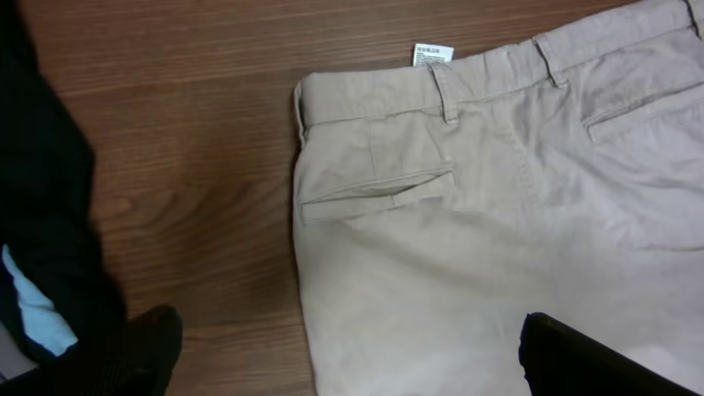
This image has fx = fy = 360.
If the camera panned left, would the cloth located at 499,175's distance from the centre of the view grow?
yes
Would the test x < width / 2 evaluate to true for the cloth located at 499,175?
no
